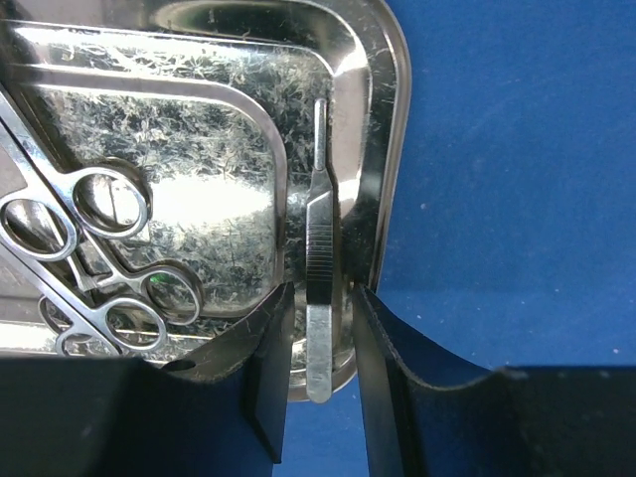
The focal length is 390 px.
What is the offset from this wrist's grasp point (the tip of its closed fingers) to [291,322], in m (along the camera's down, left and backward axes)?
(0.009, 0.010, 0.016)

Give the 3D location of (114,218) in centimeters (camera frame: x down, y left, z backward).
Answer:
(-1.0, 8.0, -14.6)

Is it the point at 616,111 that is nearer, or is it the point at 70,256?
the point at 616,111

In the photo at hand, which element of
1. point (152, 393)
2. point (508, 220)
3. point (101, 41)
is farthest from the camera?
point (508, 220)

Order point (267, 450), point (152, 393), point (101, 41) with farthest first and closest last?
point (101, 41)
point (267, 450)
point (152, 393)

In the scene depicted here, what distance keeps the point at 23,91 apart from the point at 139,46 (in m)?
0.043

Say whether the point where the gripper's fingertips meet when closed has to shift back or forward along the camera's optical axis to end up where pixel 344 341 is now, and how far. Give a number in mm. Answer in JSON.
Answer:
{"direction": "forward", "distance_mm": 20}

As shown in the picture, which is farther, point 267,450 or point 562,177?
point 562,177

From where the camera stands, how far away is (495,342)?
0.561 ft

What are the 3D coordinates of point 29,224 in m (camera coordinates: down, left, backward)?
(-0.008, 0.112, -0.146)

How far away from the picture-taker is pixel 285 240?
14.9 cm

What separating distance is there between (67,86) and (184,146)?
0.132 feet

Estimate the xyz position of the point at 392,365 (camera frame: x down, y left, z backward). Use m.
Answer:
(0.023, -0.012, -0.074)

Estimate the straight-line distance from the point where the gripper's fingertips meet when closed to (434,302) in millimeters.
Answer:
48

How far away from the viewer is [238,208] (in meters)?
0.143

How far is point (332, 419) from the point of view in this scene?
0.200m

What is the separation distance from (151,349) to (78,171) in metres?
0.082

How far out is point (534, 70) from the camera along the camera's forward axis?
11.8 centimetres

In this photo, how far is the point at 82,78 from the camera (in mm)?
123

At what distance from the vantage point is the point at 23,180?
13.4 cm

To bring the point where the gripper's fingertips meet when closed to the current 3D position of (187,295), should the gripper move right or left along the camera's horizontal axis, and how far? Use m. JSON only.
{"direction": "left", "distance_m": 0.056}

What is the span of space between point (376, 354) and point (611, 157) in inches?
4.42

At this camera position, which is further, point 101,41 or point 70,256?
point 70,256

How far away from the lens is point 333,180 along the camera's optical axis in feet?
0.448

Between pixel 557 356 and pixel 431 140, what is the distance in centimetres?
11.8

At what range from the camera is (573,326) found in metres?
0.166

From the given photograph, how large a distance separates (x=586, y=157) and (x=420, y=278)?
0.071 m
